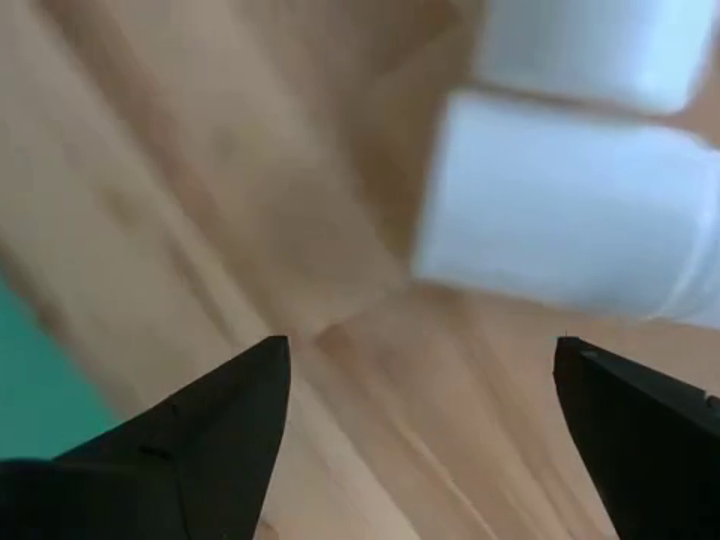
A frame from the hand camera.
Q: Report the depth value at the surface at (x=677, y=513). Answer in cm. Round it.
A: approx. 7 centimetres
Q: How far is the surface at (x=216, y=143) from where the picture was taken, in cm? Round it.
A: approx. 13 centimetres
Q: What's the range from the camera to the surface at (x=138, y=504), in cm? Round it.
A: approx. 5 centimetres
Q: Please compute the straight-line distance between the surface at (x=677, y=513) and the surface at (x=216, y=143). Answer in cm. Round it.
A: approx. 13 centimetres
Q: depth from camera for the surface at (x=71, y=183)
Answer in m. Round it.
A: approx. 0.14 metres
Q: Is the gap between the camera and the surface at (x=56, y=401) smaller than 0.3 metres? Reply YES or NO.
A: YES
